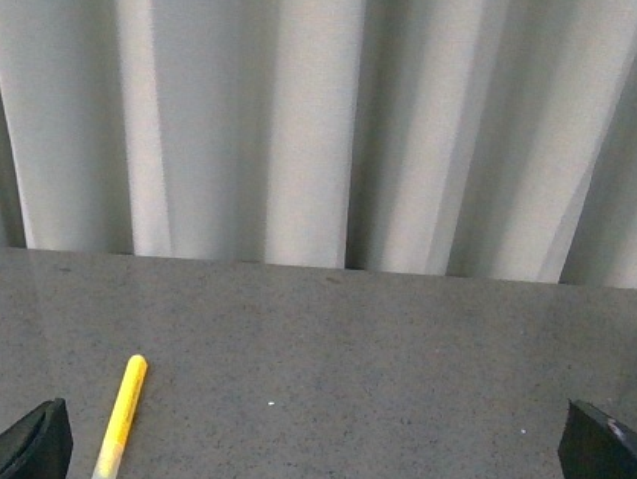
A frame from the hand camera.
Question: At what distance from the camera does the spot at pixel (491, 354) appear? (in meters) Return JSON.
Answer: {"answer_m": 0.559}

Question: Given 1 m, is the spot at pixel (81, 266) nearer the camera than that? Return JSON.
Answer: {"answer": true}

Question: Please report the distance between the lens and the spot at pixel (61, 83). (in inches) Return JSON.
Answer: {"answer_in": 22.7}

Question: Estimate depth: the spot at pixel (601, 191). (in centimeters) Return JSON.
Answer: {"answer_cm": 69.7}

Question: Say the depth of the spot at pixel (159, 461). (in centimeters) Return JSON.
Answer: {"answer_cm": 39.7}

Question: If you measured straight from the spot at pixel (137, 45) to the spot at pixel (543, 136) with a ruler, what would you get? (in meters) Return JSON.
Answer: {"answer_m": 0.398}

